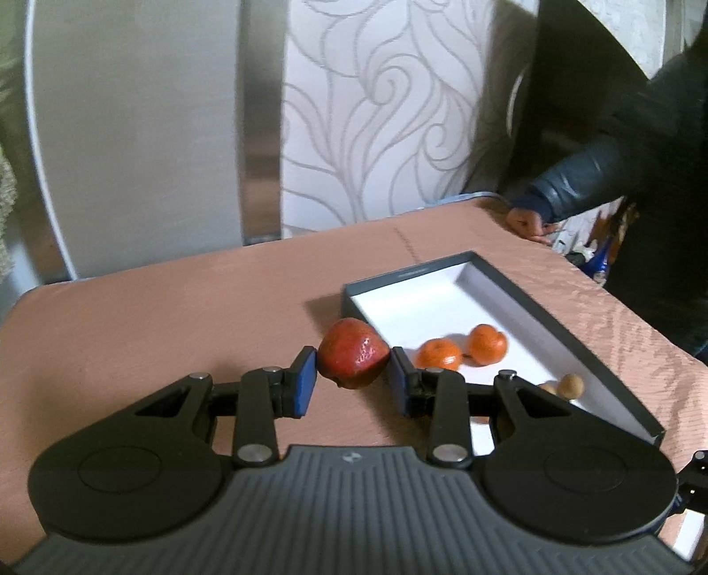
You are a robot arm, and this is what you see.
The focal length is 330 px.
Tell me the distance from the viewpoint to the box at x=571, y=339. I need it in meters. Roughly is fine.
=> 0.27 m, roughly.
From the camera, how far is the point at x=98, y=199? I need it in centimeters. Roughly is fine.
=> The point at x=98, y=199 sits about 33 cm away.
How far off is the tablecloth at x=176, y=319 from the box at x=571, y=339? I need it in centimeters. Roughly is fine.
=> I'd say 39 cm.
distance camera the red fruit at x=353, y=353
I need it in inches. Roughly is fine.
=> I'd estimate 5 in.
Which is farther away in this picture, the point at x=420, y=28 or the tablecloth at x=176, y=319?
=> Farther: the point at x=420, y=28
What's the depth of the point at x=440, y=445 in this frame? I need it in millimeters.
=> Looks like 63 mm.
